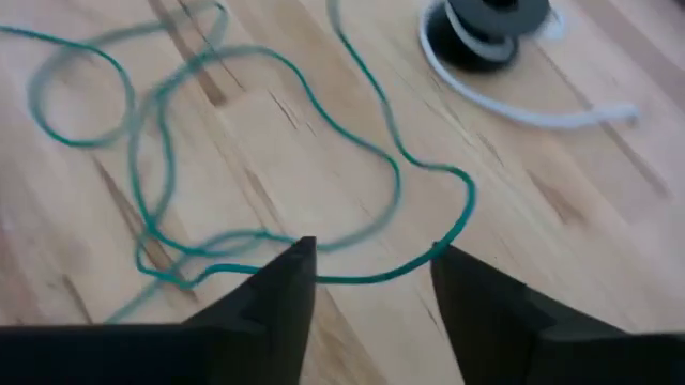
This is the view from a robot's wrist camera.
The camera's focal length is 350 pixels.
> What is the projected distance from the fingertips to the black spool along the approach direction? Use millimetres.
The black spool: 127 mm.
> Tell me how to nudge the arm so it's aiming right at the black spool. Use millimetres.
66 mm to the right and 77 mm up, then it's aligned.
